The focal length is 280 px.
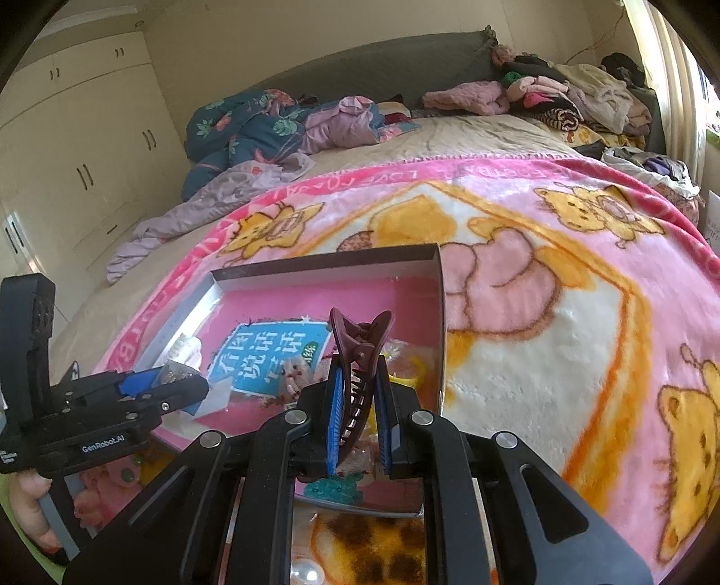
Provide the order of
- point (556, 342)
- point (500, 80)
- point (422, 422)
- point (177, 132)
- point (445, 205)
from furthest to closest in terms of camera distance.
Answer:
point (177, 132) → point (500, 80) → point (445, 205) → point (556, 342) → point (422, 422)

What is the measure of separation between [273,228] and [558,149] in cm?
78.0

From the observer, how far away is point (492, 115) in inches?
42.39

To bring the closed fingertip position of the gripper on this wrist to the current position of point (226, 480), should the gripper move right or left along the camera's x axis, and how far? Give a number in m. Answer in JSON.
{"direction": "left", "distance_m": 0.035}

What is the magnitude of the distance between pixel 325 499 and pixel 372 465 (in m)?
0.040

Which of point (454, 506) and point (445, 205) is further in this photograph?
point (445, 205)

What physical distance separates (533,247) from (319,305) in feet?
0.813

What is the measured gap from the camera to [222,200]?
0.835 m

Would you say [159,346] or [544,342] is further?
[159,346]

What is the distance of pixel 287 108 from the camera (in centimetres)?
113.4

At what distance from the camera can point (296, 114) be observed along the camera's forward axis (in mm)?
1077

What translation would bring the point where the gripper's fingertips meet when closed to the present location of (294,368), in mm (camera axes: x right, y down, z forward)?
(-46, 16, 63)

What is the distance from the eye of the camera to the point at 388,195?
1.532ft

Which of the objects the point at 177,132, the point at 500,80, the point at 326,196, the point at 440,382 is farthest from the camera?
the point at 177,132

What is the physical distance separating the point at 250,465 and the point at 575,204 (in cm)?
48.5

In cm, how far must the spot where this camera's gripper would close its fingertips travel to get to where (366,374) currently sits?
2.2

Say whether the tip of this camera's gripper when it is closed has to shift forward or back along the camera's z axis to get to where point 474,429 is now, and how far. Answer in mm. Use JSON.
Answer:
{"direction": "forward", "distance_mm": 24}

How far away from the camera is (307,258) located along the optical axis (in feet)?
0.990

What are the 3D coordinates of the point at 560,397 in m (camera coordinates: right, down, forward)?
(0.137, 0.069, 0.141)

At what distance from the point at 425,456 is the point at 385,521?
107 mm

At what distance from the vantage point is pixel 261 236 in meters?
0.481

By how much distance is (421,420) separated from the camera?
71 mm

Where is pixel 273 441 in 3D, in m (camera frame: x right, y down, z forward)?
(-0.022, 0.037, 0.061)

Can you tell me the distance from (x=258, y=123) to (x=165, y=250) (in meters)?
0.726

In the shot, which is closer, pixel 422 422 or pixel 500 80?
pixel 422 422

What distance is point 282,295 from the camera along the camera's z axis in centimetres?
31.6

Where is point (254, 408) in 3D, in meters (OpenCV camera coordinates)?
(-0.085, 0.093, 0.204)
